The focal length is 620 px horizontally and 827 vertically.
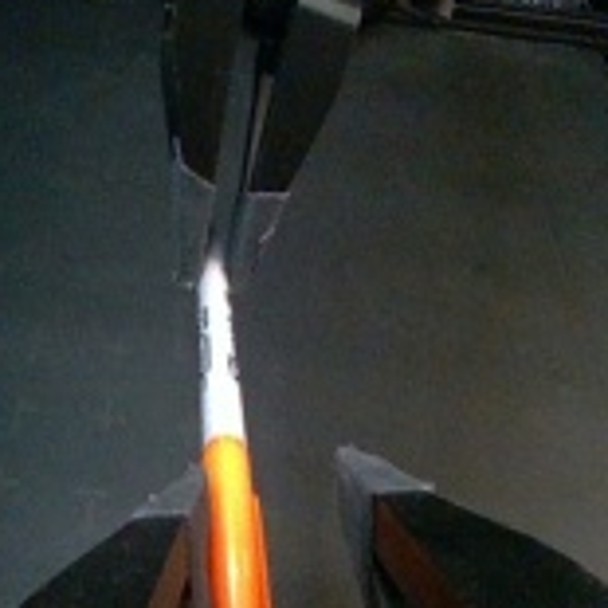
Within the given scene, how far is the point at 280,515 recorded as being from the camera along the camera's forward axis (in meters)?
0.33

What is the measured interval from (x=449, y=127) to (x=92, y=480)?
0.38 meters

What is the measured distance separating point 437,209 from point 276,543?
0.25 m

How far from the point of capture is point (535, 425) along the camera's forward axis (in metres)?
0.39

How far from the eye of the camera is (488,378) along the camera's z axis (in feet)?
1.32

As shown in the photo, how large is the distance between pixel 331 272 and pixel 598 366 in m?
0.18

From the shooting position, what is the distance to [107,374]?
0.36 metres

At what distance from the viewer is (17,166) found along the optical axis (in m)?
0.46

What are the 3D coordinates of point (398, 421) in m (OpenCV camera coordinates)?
(0.057, 0.054, 0.374)

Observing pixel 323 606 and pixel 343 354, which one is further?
pixel 343 354

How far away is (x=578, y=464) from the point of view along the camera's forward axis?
375 millimetres

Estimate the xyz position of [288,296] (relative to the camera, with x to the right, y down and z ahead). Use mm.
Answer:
(-11, -3, 420)

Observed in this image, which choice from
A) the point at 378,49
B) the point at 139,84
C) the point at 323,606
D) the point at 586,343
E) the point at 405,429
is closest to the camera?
the point at 323,606

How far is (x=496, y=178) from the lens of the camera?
0.52 metres

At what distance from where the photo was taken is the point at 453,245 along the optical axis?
47.0 centimetres

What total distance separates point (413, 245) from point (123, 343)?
217 mm

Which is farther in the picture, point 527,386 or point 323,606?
point 527,386
